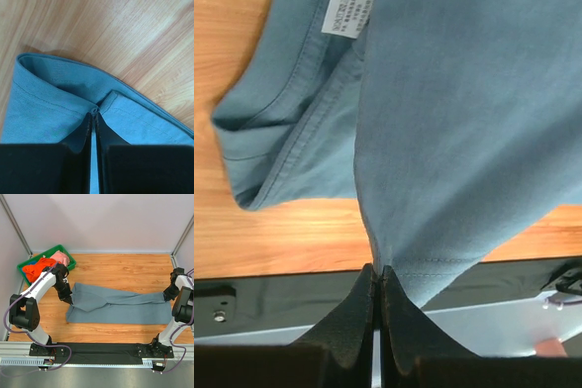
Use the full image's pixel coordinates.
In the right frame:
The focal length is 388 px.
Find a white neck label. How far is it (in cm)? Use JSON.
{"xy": [348, 7], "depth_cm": 15.4}
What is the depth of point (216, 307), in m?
0.358
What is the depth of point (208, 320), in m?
0.376
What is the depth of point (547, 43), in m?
0.185
